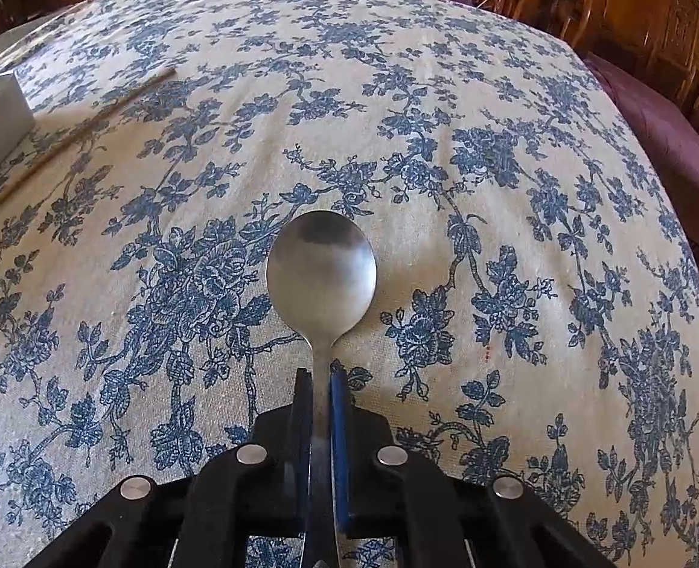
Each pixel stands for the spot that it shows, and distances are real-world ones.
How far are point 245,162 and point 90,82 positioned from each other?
227mm

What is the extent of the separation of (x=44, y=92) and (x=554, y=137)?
471mm

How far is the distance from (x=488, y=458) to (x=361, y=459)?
0.221 ft

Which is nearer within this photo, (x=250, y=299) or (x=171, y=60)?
(x=250, y=299)

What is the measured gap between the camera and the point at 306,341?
137mm

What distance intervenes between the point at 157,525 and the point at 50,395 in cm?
9.9

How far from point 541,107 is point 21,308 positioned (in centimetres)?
39.6

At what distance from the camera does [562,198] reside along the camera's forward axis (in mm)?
203

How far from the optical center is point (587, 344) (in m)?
0.148

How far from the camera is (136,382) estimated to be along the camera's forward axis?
12.1cm

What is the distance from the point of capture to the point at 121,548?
0.043m

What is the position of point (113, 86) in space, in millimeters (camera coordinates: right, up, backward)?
(-198, 173, -238)

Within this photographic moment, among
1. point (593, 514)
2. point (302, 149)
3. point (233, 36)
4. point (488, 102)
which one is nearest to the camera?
point (593, 514)

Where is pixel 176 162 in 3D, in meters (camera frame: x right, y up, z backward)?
(-0.096, 0.069, -0.186)

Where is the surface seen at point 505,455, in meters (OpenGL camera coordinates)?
(0.060, -0.063, -0.120)

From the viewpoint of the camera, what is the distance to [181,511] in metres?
0.062

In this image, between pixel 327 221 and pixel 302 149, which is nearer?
pixel 327 221

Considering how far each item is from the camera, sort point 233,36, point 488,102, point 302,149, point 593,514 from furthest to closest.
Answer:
point 233,36
point 488,102
point 302,149
point 593,514

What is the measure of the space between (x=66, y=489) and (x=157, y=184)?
0.511 feet

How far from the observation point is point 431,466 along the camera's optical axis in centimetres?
7.6

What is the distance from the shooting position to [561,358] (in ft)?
0.472

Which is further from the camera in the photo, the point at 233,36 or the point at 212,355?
the point at 233,36

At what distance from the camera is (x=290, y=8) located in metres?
0.354
